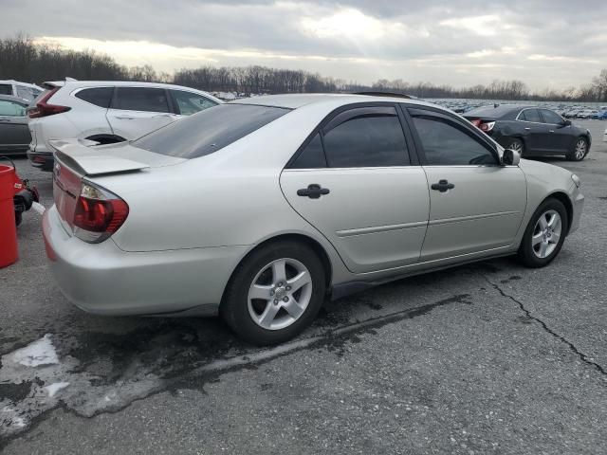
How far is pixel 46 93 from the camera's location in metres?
7.62

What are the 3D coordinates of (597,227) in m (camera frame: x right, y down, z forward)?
(3.81, 0.01, 6.48)

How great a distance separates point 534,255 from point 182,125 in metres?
3.45

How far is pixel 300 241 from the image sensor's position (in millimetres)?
3180

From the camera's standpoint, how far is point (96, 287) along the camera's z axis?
262 cm

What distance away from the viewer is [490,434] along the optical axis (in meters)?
2.46

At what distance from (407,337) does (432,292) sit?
925 millimetres

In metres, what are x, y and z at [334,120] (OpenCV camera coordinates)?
(0.21, -0.73, 3.42)

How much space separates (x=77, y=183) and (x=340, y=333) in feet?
6.31

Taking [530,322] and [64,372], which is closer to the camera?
[64,372]

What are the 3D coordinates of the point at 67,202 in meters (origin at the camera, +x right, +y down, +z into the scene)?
(-1.42, -0.15, 3.00)

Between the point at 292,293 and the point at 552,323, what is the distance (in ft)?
6.51

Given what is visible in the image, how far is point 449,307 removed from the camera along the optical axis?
3.92 metres

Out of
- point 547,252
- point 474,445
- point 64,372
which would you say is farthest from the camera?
point 547,252

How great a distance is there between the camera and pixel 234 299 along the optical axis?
2.98 meters

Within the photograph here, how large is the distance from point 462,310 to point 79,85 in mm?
6624

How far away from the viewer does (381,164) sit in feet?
11.7

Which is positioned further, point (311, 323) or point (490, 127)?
point (490, 127)

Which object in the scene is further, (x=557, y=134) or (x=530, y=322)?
(x=557, y=134)

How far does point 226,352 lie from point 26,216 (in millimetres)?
4363

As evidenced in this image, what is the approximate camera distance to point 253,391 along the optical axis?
2738 mm

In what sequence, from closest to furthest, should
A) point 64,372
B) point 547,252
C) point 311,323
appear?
point 64,372 → point 311,323 → point 547,252

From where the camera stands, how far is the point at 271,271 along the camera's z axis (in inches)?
123
